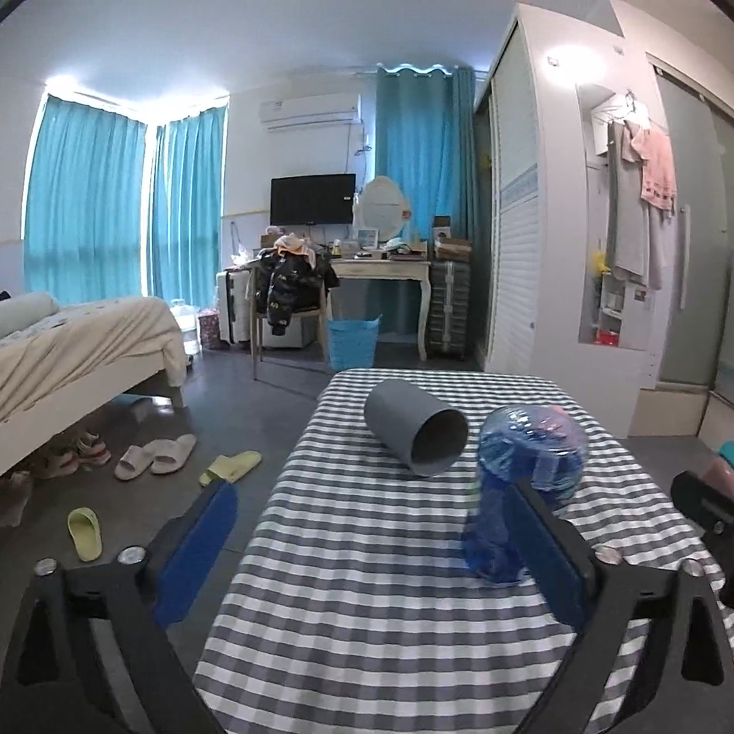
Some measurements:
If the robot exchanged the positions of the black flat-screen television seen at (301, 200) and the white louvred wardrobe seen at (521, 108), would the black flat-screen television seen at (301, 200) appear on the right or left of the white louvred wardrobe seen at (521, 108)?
right
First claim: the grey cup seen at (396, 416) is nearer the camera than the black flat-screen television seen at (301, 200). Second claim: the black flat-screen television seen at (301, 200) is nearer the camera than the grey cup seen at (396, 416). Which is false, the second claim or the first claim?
the second claim
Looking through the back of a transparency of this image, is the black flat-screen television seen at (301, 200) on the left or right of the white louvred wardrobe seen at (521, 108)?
right
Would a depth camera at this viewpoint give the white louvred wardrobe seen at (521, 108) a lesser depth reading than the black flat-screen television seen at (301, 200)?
yes
